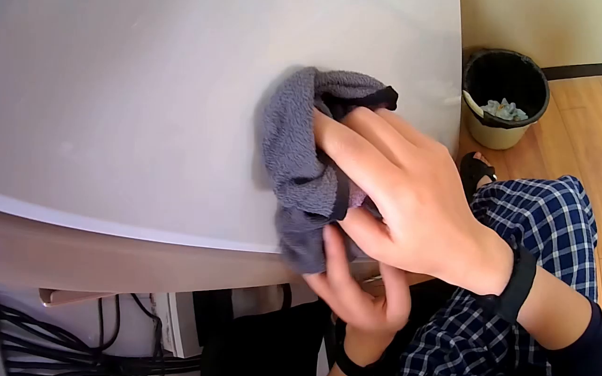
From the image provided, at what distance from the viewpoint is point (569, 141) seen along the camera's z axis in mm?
742

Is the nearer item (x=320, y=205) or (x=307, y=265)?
(x=320, y=205)

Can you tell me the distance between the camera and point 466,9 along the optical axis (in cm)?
57.4

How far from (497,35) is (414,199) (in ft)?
2.786

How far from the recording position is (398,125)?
153 millimetres

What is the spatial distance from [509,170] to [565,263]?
2.392ft

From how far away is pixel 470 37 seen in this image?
0.660 metres

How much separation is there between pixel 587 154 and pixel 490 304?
110.4cm

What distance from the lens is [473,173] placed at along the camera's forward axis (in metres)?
0.756

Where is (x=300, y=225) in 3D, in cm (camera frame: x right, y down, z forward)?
(-0.1, 2.2, 16.9)

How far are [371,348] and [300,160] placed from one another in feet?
0.726

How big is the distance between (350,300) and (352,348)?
0.119m

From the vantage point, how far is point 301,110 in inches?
4.90

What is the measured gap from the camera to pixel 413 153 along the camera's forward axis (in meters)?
0.139

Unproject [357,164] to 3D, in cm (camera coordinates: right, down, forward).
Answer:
(2.6, -1.1, 13.3)

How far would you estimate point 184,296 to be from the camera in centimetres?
41.3

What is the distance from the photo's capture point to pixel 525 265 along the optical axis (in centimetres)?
15.3

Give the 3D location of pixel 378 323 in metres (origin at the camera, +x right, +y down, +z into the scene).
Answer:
(0.056, 0.105, 0.202)

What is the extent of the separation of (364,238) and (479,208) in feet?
1.873
